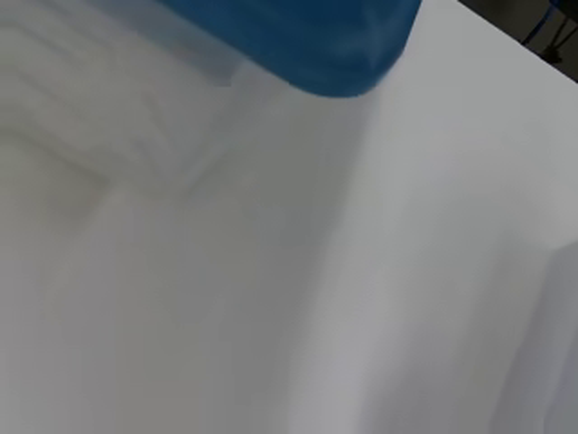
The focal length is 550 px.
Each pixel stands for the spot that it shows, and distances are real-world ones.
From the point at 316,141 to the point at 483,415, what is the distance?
0.223m

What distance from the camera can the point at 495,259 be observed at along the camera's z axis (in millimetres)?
445

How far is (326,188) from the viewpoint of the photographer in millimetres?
391

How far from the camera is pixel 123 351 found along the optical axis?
0.938ft

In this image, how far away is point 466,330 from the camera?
0.401 m

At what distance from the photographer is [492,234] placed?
45.5cm

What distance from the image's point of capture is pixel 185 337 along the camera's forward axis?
303 millimetres

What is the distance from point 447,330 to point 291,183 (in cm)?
15.2

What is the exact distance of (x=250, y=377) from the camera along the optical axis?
0.312 meters

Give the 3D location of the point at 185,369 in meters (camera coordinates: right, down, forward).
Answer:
(-0.057, 0.082, 0.297)

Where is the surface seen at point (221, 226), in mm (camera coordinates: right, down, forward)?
(-44, 6, 340)

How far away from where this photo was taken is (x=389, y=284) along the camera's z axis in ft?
1.260

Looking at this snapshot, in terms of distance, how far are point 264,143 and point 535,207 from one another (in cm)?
26.9

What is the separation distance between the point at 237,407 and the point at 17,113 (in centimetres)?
20.2

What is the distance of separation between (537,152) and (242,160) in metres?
0.316

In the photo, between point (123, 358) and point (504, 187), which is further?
point (504, 187)

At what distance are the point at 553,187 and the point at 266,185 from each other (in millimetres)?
306

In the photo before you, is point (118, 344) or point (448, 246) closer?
point (118, 344)

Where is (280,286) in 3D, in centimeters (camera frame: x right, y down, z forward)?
(-0.7, 4.4, 34.3)

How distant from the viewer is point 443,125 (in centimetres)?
48.0
